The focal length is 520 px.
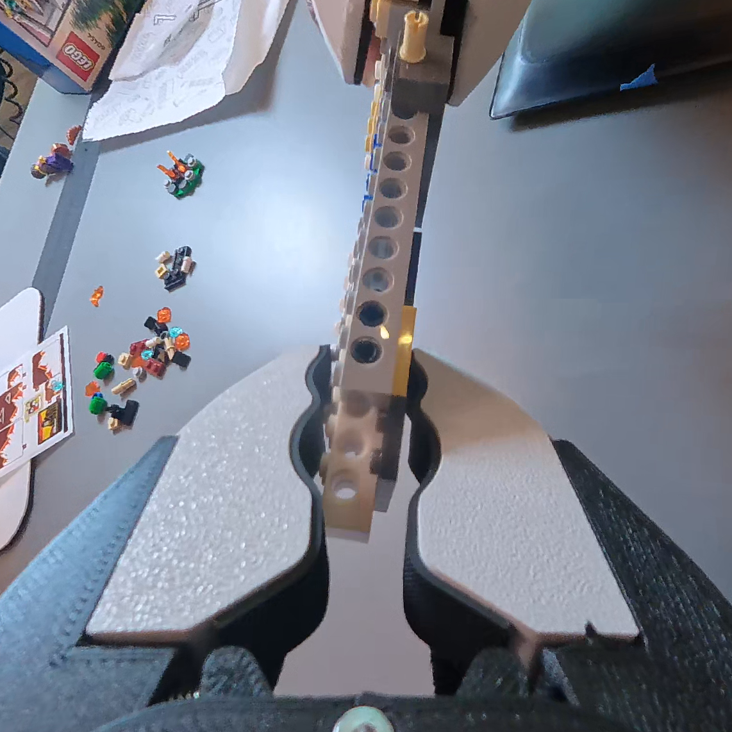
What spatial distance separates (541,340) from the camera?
213mm

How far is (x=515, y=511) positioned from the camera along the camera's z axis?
7.9 centimetres

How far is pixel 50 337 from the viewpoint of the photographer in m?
0.407

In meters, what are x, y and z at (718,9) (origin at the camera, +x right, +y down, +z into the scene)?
(0.139, -0.139, 0.208)

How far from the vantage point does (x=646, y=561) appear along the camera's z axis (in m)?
0.071

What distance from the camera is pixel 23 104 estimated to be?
2.438 meters

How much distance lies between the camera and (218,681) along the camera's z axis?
56mm

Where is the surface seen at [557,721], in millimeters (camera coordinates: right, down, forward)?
(19, 35, 50)

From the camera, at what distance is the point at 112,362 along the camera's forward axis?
35.9 cm

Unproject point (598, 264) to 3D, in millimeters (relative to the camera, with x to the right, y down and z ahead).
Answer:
(95, -41, 212)

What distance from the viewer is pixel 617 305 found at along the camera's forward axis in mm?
203

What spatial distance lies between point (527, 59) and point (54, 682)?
288mm

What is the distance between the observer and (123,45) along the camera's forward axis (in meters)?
0.547
